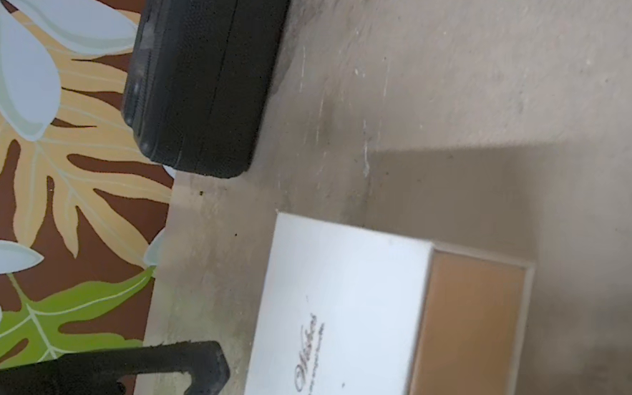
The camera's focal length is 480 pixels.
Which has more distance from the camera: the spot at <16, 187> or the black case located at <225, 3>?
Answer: The spot at <16, 187>.
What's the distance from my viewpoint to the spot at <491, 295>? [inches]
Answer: 4.2 inches.
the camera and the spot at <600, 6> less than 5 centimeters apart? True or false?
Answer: False.
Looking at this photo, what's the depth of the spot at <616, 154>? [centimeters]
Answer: 9.8 centimeters.
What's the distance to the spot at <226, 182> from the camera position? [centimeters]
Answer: 39.5 centimeters.
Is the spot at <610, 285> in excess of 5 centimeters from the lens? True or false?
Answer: True.
